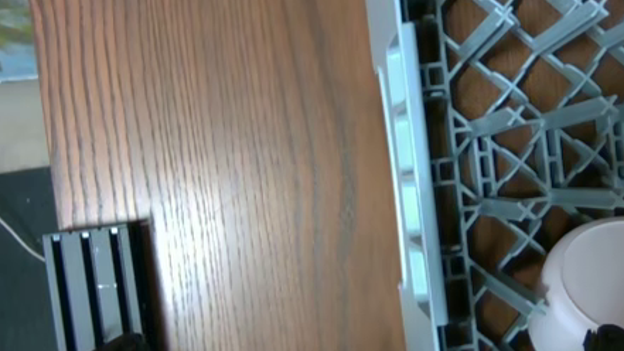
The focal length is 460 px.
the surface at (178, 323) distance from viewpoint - 34.1 cm
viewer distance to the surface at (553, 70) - 32.1 cm
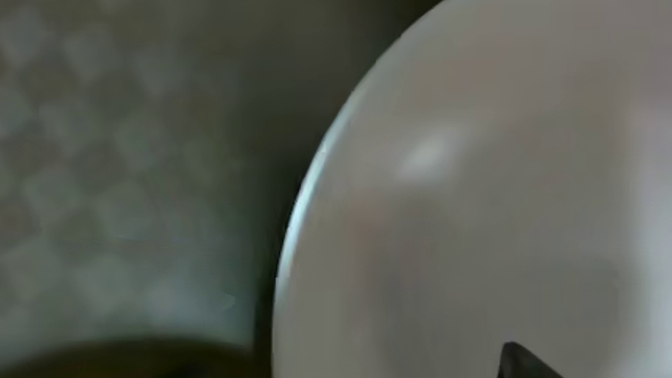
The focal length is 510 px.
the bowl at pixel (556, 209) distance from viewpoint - 11.7 cm
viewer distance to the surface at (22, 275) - 12.2 cm
